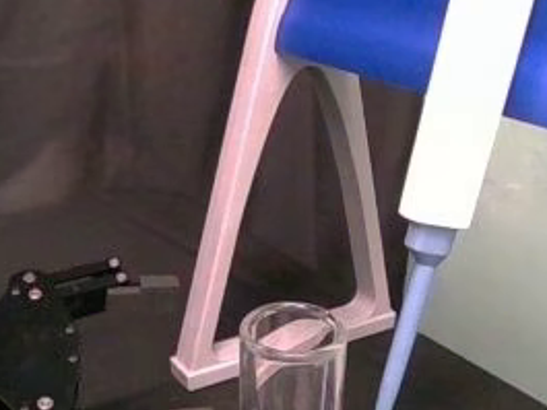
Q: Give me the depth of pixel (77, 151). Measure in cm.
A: 78.9 centimetres
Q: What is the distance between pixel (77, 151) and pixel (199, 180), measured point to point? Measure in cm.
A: 13.4 centimetres
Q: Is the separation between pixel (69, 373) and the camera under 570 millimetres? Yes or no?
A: Yes
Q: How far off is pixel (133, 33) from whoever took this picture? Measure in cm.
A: 76.9 centimetres
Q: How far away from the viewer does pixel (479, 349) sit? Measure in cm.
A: 94.9 centimetres
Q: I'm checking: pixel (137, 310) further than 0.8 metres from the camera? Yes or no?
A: No
